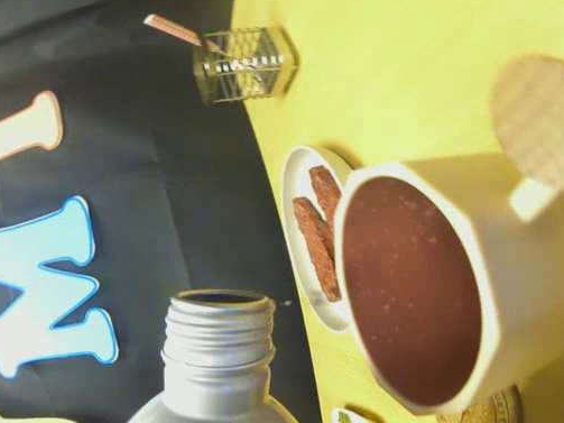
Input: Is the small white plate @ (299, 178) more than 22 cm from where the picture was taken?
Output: Yes.
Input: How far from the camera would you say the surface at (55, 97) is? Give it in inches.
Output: Approximately 27 in.
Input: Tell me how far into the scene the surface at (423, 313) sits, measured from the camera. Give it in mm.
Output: Approximately 128 mm.
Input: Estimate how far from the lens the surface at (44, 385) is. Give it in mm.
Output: Approximately 507 mm.
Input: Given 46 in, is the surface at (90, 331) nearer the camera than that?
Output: Yes.
